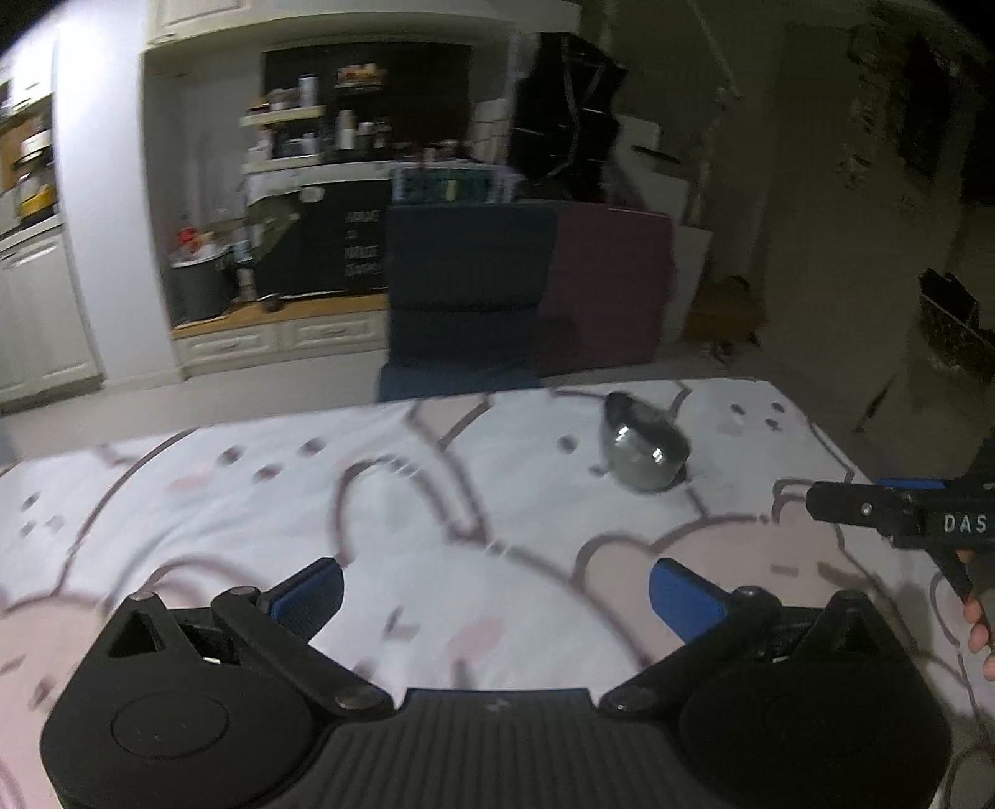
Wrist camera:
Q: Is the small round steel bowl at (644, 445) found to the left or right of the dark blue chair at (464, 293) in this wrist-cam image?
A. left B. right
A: B
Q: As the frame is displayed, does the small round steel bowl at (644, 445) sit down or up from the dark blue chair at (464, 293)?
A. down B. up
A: A
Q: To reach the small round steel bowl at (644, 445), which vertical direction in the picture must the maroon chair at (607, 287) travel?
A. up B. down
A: B
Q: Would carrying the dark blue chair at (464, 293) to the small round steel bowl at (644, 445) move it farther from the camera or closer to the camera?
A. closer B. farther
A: A
